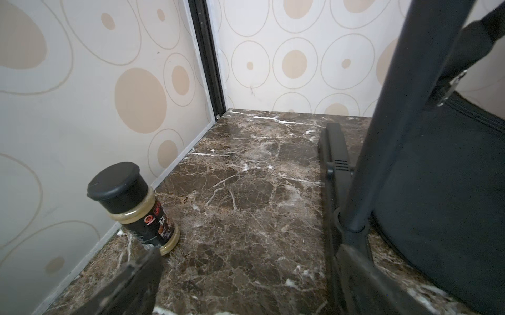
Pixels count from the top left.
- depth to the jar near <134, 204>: 16cm
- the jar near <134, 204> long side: 11cm
